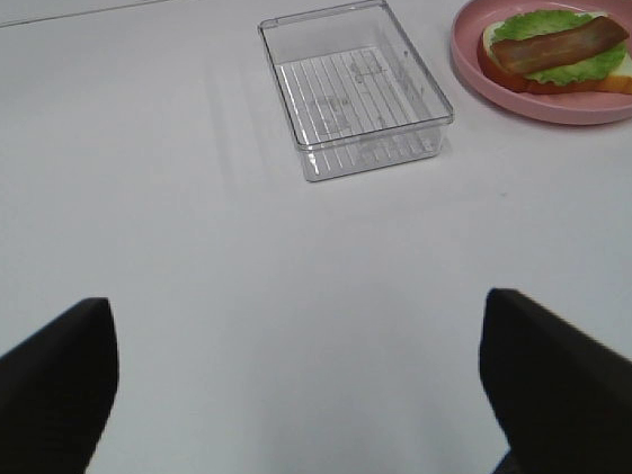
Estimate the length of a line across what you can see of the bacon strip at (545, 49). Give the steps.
Physical span ≈ 12.4 cm
Endpoints: (499, 61), (625, 30)
Span in the image = √((625 − 499)² + (61 − 30)²) = 130 px
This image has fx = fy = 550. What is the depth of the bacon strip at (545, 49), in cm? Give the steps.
Distance = focal length × physical span / span in the image = 550 × 12.4 / 130 = 52.5 cm
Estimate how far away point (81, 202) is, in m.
0.48
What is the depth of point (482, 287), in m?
0.40
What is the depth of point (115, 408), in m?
0.36
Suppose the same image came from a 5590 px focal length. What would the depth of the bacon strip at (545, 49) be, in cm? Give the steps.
Distance = focal length × physical span / span in the image = 5590 × 12.4 / 130 = 533.2 cm
